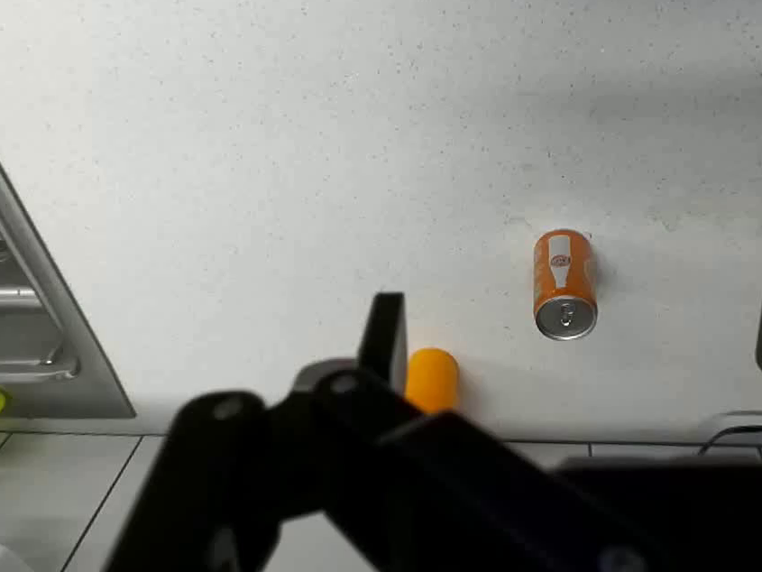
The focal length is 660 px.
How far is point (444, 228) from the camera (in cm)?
64.9
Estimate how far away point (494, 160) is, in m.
0.601
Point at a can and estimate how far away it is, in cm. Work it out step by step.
Location: (563, 253)
Opposite edges: (534, 284), (592, 284)
Apparent span = 592 - 534 = 58 px
Real span ~ 5.1 cm
Depth = focal length * real span / apparent span = 660 * 5.1 / 58 = 58.0 cm
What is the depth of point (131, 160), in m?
0.650
